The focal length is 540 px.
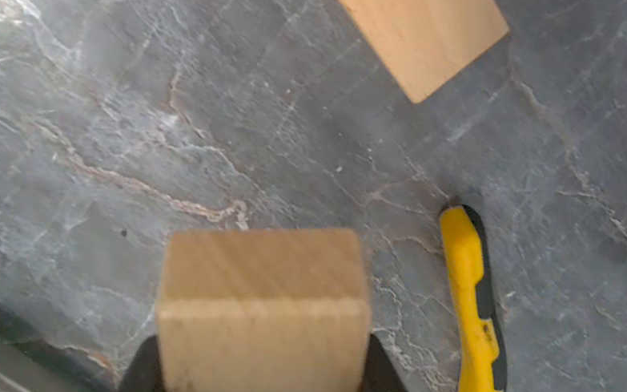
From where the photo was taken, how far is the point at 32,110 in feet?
0.430

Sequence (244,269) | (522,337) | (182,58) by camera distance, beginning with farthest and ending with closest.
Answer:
(522,337) > (182,58) > (244,269)

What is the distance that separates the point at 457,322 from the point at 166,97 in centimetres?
12.4

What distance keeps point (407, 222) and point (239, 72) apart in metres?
0.076

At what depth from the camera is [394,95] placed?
0.156 meters

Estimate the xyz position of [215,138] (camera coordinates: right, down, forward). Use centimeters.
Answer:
(-2.8, -1.6, 14.9)

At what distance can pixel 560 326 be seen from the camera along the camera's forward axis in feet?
0.764

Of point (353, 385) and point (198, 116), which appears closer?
point (353, 385)

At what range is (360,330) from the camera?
81 mm

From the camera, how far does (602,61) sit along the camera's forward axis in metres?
0.167

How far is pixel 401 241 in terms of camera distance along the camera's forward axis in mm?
187

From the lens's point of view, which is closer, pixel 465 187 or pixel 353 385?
pixel 353 385

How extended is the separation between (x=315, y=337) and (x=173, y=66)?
0.267ft

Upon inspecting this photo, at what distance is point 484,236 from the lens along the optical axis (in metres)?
0.174

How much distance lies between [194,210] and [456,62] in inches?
3.28

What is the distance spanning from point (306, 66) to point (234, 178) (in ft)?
0.124

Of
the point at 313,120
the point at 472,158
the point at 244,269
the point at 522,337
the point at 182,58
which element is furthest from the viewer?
the point at 522,337

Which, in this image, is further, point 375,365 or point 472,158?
point 472,158

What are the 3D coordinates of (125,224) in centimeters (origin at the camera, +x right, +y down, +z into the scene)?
(-5.5, 0.7, 15.7)

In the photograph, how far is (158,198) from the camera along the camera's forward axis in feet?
0.509

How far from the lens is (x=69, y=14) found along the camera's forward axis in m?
0.120

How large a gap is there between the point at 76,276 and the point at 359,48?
0.104 metres

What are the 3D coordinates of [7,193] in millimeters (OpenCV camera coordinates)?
(-83, -1, 142)
